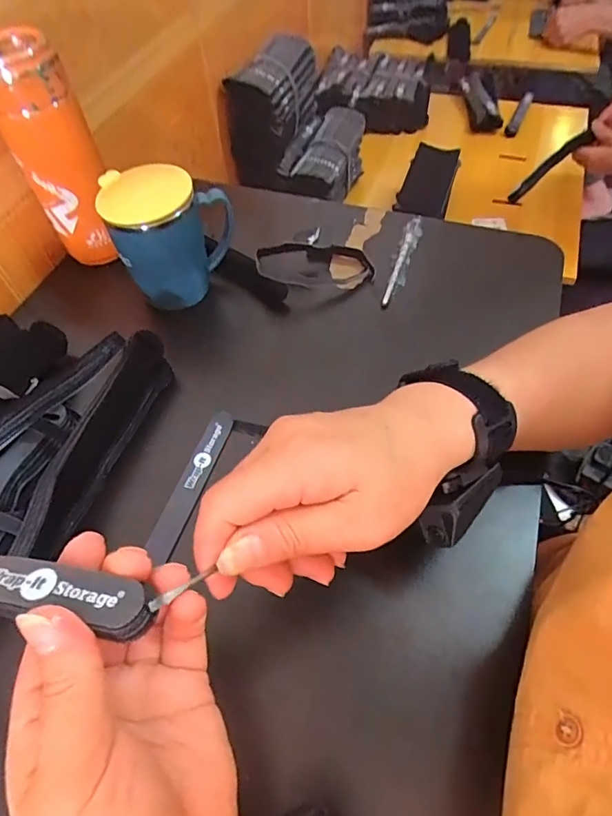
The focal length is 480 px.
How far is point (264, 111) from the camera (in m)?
0.769
